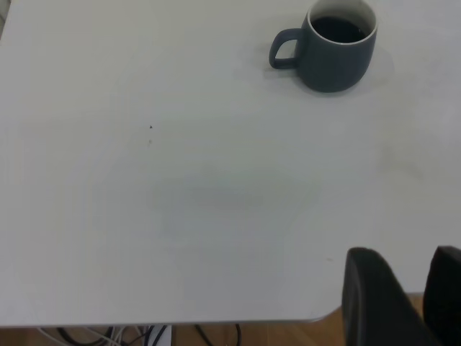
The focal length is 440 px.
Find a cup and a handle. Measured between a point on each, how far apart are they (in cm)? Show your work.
Cup: pixel (330, 63), depth: about 51.5 cm
Handle: pixel (290, 34), depth: about 51.8 cm
Gap across the image: about 5.7 cm
Depth gap = 51.8 - 51.5 = 0.3 cm
Distance = sqrt(gap across the image^2 + depth gap^2) = sqrt(5.7^2 + 0.3^2) = 5.7 cm
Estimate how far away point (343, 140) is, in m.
0.541
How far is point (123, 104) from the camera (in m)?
0.566
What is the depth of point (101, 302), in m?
0.459
